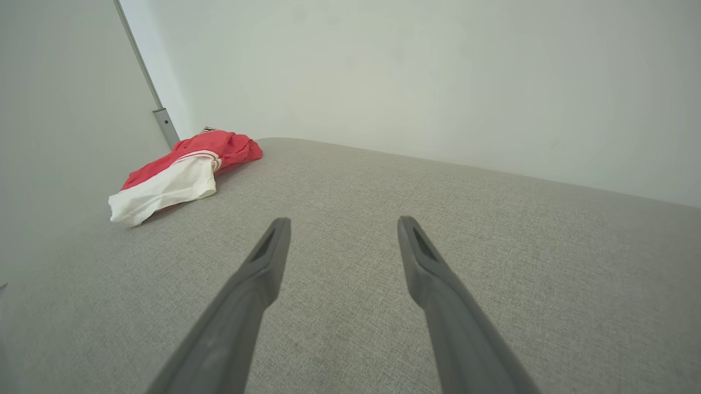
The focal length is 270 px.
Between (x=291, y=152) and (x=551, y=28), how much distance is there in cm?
43.8

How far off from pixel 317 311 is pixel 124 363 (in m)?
0.151

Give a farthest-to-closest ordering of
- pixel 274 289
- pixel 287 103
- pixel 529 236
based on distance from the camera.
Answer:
pixel 287 103 → pixel 529 236 → pixel 274 289

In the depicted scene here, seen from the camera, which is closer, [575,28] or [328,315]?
[328,315]

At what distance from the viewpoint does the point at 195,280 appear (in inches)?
9.28

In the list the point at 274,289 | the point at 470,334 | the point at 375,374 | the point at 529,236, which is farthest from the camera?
the point at 529,236

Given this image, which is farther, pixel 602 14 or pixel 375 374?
pixel 602 14

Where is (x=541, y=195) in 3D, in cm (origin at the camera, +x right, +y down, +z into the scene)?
(20.6, -2.3, 28.5)

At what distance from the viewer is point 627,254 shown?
19.8 centimetres

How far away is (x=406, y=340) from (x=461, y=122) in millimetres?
447

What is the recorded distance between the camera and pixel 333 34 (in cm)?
55.2

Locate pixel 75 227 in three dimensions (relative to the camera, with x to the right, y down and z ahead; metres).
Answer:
(-0.393, 0.016, 0.360)

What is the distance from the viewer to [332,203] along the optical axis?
30.2 centimetres

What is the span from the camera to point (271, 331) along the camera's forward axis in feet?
0.610

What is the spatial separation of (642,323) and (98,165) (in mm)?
1206

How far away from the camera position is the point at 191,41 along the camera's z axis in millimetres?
807

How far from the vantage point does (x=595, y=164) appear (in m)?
0.408

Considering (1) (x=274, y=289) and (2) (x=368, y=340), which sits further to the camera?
(2) (x=368, y=340)

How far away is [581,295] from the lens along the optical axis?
175 mm

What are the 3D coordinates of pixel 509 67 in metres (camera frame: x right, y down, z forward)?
(0.250, -0.238, 0.414)

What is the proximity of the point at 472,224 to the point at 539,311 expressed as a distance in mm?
97

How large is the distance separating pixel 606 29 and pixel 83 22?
121.9 centimetres

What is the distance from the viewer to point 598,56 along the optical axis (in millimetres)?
349
